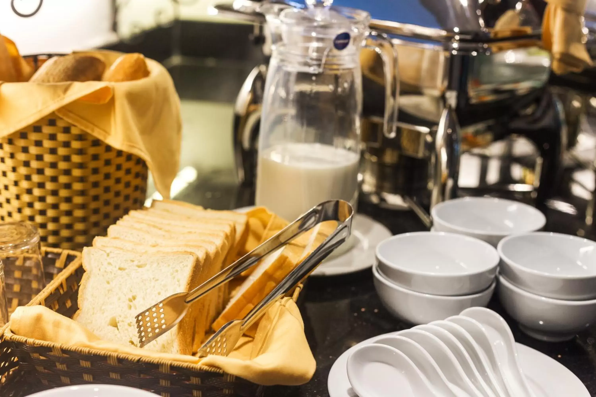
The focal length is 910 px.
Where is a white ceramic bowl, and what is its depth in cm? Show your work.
Position in the image: (437, 262)
Edge pixels: (376, 256), (496, 268)
Apparent size = √((496 − 376)² + (268 − 256)²) = 121 px
Real size ≈ 12.2 cm
Depth = focal length × real size ÷ apparent size = 910 × 12.2 ÷ 121 = 91.8 cm
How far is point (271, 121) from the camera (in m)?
1.038
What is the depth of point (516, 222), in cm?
102.7
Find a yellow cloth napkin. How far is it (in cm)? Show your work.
Position in the image: (245, 362)
Edge pixels: (6, 331), (312, 355)
Apparent size = √((312 − 6)² + (355 − 331)²) = 307 px
Real size ≈ 24.6 cm
Depth = focal length × real size ÷ apparent size = 910 × 24.6 ÷ 307 = 72.9 cm
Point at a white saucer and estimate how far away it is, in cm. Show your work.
Position in the image: (357, 249)
Edge pixels: (234, 210), (391, 235)
Apparent size = √((391 − 234)² + (235 − 210)²) = 159 px
Real size ≈ 18.0 cm
Depth = focal length × real size ÷ apparent size = 910 × 18.0 ÷ 159 = 103.0 cm
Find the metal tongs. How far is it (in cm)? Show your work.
Position in the image: (236, 328)
Edge pixels: (141, 346), (352, 214)
Apparent size = √((352 − 141)² + (346 − 214)²) = 249 px
Real size ≈ 21.6 cm
Depth = focal length × real size ÷ apparent size = 910 × 21.6 ÷ 249 = 78.9 cm
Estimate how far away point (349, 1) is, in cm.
107.2
